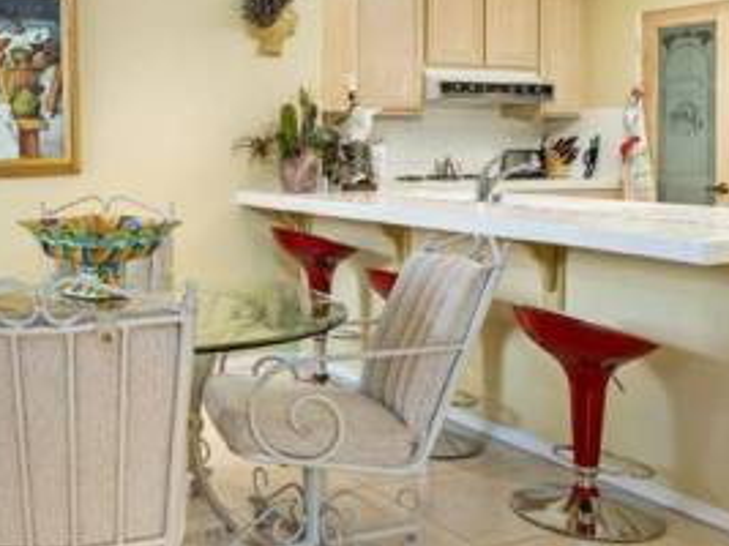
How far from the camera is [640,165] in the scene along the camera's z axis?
6054mm

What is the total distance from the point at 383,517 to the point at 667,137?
413 centimetres

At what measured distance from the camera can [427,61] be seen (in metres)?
5.98

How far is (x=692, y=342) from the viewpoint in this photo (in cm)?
328

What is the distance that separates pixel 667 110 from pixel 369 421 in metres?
4.57

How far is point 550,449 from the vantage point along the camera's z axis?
150 inches

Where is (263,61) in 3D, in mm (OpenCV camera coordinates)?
(-540, -1116, 4892)

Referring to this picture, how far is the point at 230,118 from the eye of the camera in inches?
190

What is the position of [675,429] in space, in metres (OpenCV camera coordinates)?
(0.92, 0.46, 3.39)

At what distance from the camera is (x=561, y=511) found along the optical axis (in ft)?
10.7

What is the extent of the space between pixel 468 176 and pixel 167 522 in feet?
16.7

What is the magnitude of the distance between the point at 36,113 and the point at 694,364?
276 centimetres

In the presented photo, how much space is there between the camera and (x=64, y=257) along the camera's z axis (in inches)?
95.8

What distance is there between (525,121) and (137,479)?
5.57 metres

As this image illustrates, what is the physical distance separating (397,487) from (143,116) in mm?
2151

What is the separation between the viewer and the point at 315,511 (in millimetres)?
2761

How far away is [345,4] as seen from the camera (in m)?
5.23

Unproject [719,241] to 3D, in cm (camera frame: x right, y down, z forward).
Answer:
(90, -11, 282)
